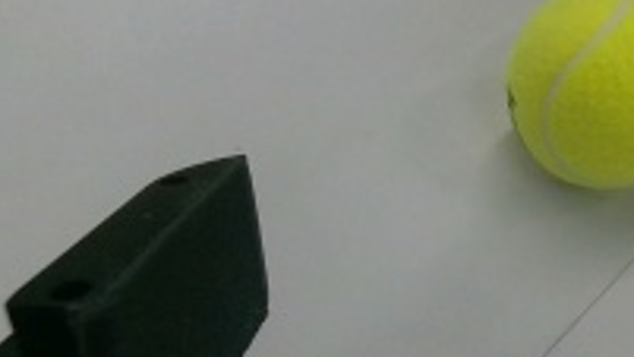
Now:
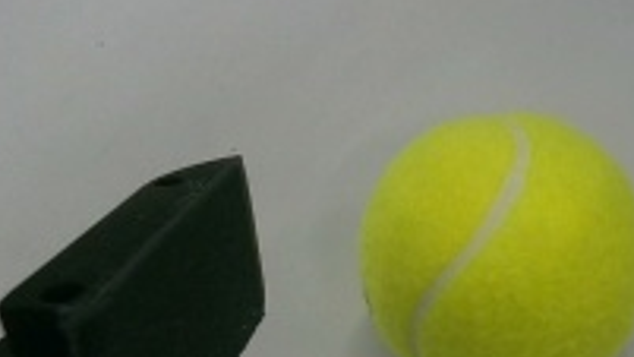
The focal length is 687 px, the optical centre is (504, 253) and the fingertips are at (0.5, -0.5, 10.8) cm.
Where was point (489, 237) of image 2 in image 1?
[602, 39]
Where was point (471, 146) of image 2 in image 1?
out of view
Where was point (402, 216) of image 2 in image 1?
[544, 28]
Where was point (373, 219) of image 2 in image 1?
[523, 36]
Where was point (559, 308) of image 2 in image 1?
out of view
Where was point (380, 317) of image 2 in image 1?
[521, 103]
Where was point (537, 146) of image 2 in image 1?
out of view
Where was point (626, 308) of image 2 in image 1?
out of view
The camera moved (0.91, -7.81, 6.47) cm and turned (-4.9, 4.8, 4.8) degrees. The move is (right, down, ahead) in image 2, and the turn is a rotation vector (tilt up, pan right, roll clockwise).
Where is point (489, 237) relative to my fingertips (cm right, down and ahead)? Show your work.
Same point in image 1: (602, 39)
Lens distortion: small
Corrected for the turn = (602, 39) rotated by (4.9, -4.8, -4.8) degrees = (525, -31)
Shift in y = -31 − 237 = -268 px
Pixels from centre = -31 − 253 = -284 px
Depth = (focal length × move down − pixels from centre × move ahead) / shift = (687 × (-7.81) − (-284) × 6.47) / (-268) = (-5365.47 − (-1837.48)) / (-268) = -3527.99 / (-268) = 13.2 cm
Right of the camera = (x − centre x) × depth / focal length = (489 − 504) × 13.2 / 687 = -0.3 cm
Down from the camera = (y − centre y) × depth / focal length = (237 − 253) × 13.2 / 687 = -0.3 cm
From the fingertips = (right, down, depth) − fingertips = (-0.3, -0.3, 13.2) − (0.5, -0.5, 10.8) = (-0.8, 0.2, 2.4) cm
Between the fingers? no
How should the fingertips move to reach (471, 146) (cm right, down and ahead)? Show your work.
Same point in image 1: out of view, so can't triangulate
Estimated depth ≈ 13.7 cm
Right of the camera = (x − centre x) × depth / focal length = (471 − 504) × 13.7 / 687 = -0.7 cm
Down from the camera = (y − centre y) × depth / focal length = (146 − 253) × 13.7 / 687 = -2.1 cm
From the fingertips = (right, down, depth) − fingertips = (-0.7, -2.1, 13.7) − (0.5, -0.5, 10.8) = (-1.2, -1.6, 2.9) cm
Between the fingers? no
